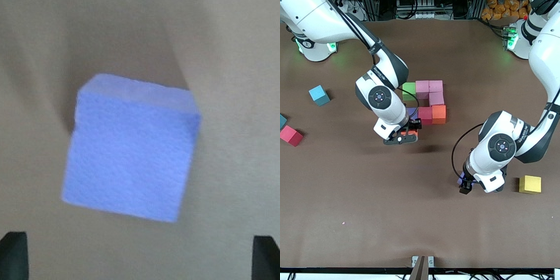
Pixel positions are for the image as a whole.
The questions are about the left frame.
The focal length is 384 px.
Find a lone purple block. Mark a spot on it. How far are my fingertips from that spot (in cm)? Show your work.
Where the fingertips would meet: pixel (140, 255), depth ≈ 16.4 cm
Lone purple block: pixel (131, 150), depth ≈ 18.5 cm
Ahead = object depth − fingertip depth = 18.5 − 16.4 = 2.1 cm
Right of the fingertips ≈ -0.6 cm
Down from the fingertips ≈ -4.3 cm
Total distance = √(ahead² + right² + down²) = √(2.1² + (-0.6)² + (-4.3)²) = 4.8 cm
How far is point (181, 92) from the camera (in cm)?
23.1
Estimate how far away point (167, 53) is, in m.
0.233
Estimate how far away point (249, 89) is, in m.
0.239
